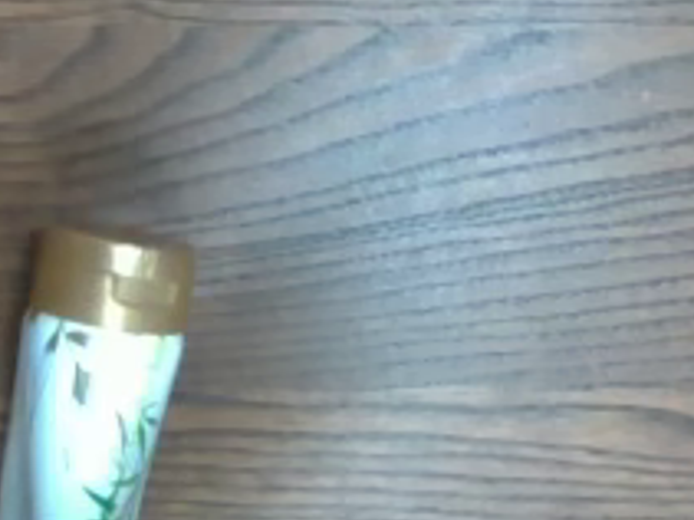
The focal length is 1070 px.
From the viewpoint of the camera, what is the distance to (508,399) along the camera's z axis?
362 mm

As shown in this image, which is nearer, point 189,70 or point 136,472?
point 136,472

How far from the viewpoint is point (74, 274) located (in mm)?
301

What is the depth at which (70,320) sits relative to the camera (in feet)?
0.979

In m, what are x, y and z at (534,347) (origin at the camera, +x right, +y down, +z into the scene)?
(0.060, 0.027, 0.362)

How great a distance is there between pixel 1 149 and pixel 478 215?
0.158m

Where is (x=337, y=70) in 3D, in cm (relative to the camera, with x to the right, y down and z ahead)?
(-0.4, -6.3, 35.1)

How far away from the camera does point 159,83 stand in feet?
1.130

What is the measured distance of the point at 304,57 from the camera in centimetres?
34.9

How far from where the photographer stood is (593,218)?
0.363m

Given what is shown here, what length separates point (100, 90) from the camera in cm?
34.2

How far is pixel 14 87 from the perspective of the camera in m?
0.339

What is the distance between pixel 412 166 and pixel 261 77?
5.8cm

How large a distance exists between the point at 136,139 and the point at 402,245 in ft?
0.308

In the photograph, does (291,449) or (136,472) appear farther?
(291,449)

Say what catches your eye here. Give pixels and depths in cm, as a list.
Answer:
- gold cap (103,274): 29.9 cm

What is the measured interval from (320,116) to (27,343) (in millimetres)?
119
